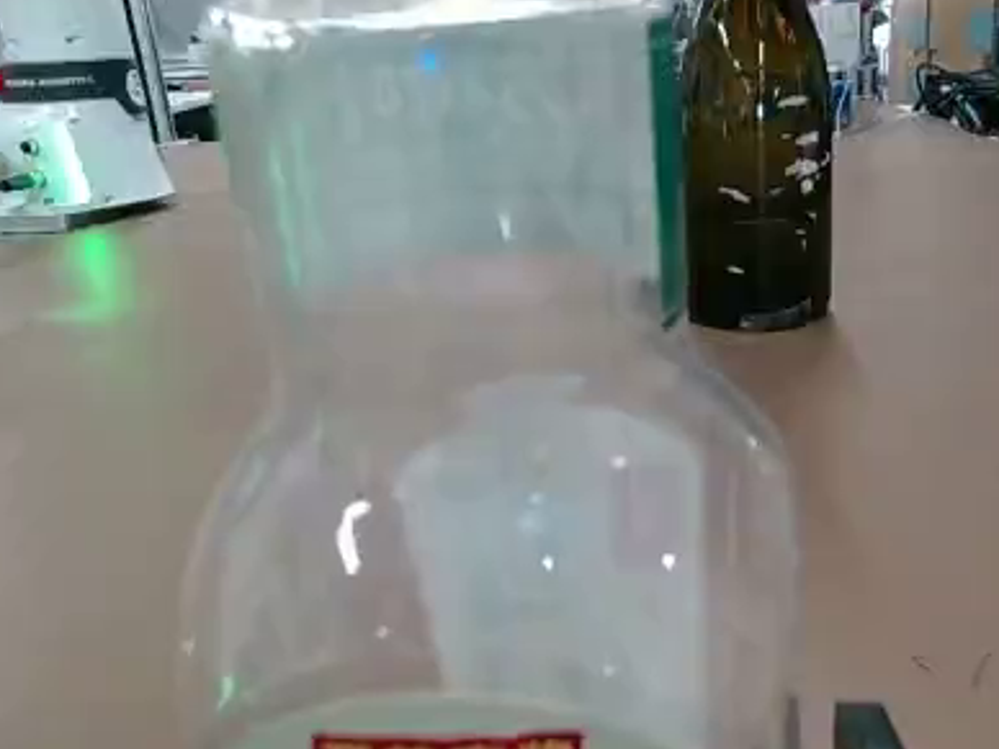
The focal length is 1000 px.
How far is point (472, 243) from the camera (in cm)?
10.6
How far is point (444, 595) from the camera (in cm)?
10.6
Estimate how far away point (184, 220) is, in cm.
96.7
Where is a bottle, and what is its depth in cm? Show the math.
Position in the image: (758, 73)
Endpoints: (693, 41), (817, 41)
Span in the image = 817 − 693 = 124 px
Real span ≈ 6.5 cm
Distance from the camera = focal length × real span / span in the image = 1000 × 6.5 / 124 = 52.4 cm
